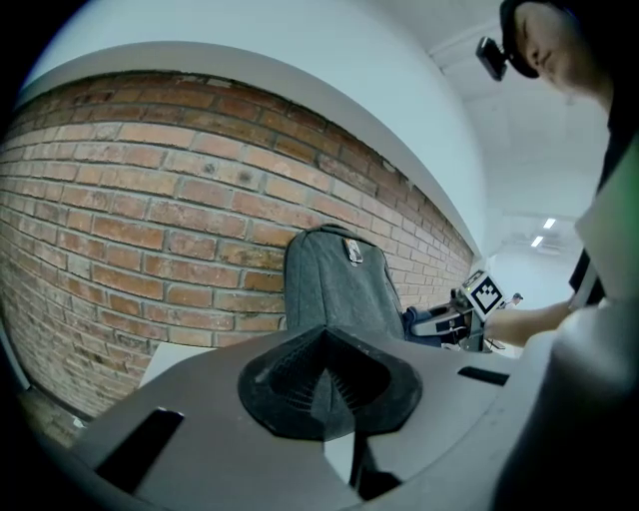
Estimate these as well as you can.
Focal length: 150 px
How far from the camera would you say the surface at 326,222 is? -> about 0.417 m
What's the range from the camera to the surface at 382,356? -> about 0.064 m
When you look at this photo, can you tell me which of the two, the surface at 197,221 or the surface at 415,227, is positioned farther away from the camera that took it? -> the surface at 415,227
